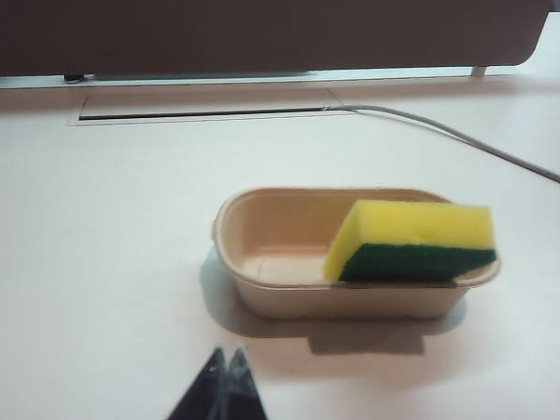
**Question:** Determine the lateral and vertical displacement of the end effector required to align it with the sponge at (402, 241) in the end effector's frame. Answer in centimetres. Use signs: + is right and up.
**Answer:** 7.3, -4.0

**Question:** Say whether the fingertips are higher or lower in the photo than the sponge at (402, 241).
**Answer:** lower

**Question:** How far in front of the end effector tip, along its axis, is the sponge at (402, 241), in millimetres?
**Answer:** 107

